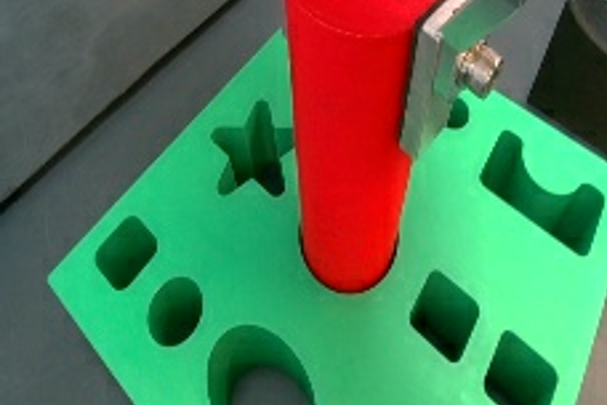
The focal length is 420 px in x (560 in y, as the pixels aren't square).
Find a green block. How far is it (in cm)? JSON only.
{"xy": [464, 369], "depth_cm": 19.0}
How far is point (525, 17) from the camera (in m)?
0.38
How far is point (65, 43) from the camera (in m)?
0.29
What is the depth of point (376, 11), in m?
0.11
